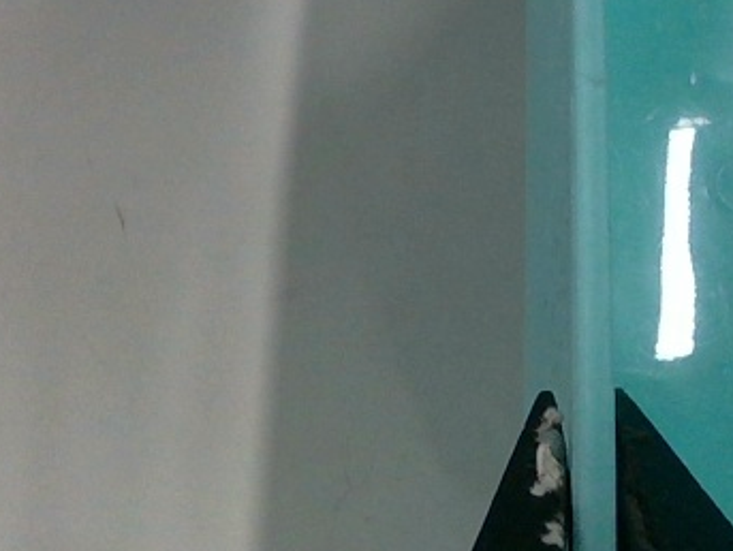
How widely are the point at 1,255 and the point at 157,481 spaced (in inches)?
2.93

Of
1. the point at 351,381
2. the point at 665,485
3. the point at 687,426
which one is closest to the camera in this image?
the point at 665,485

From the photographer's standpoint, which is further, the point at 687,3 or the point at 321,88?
the point at 321,88

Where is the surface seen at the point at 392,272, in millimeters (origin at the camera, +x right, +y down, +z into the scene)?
(7, -1, 230)

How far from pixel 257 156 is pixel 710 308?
0.433 ft

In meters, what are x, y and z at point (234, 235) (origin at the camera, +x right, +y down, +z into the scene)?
(-0.035, -0.011, 0.241)

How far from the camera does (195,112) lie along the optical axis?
0.256 m

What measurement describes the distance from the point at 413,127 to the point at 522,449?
17.4 cm

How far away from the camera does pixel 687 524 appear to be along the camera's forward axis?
7.2 centimetres

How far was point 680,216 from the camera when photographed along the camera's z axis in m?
0.183

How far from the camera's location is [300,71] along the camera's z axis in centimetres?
25.6

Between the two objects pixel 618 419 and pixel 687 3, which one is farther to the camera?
pixel 687 3

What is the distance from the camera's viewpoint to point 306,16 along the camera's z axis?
262mm

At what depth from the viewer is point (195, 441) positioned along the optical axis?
22.3 cm

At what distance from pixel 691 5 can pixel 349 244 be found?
4.20 inches

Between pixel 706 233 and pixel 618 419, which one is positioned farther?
pixel 706 233

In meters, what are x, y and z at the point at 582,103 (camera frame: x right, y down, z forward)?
(0.022, -0.018, 0.086)

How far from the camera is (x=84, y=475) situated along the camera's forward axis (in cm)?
22.3

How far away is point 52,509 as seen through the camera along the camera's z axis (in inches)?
8.70

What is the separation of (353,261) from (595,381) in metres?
0.154

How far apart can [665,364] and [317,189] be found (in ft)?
0.360

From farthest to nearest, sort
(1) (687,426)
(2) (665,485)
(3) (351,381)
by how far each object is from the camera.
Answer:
(3) (351,381) → (1) (687,426) → (2) (665,485)

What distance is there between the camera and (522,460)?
0.263 feet
